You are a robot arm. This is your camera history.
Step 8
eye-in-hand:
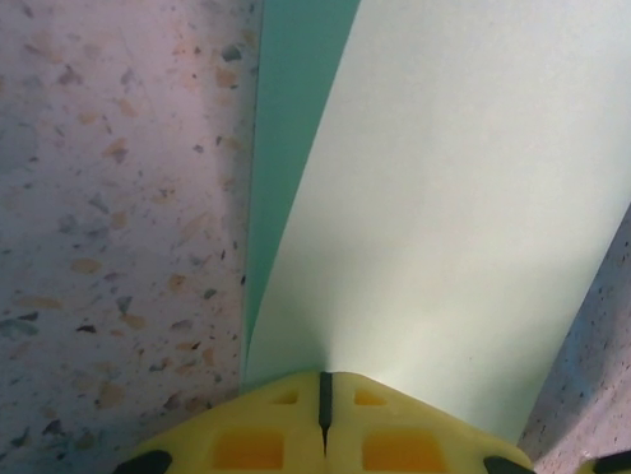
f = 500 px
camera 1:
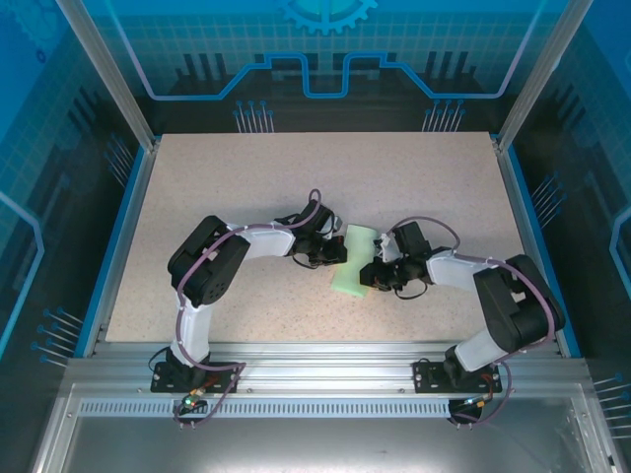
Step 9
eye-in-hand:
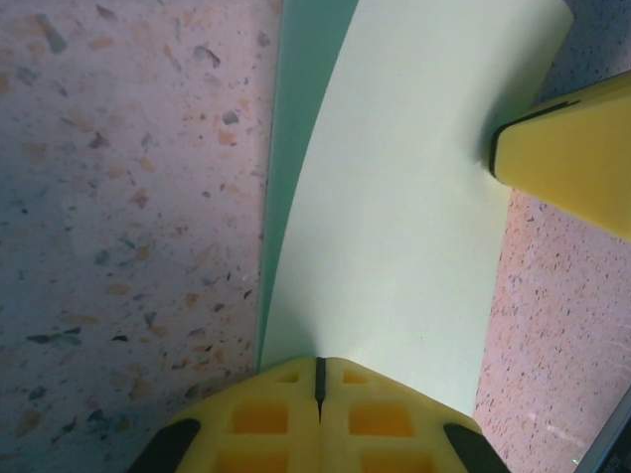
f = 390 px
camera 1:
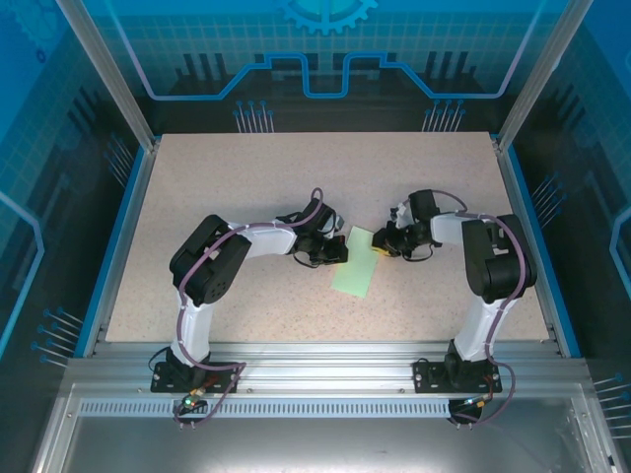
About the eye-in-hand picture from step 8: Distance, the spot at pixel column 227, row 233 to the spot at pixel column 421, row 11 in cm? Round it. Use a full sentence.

A string stretched from the spot at pixel column 227, row 233 to the spot at pixel column 421, row 11 would measure 5 centimeters.

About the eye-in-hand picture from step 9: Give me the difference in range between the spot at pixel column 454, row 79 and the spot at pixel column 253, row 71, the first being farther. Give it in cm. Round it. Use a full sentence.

Along the optical axis, the spot at pixel column 454, row 79 lies beyond the spot at pixel column 253, row 71 by 3 centimeters.

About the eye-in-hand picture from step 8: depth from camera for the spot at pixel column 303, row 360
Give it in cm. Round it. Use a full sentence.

The spot at pixel column 303, row 360 has a depth from the camera of 9 centimeters.

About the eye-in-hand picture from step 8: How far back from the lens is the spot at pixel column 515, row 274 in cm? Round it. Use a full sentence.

The depth of the spot at pixel column 515, row 274 is 13 centimeters.

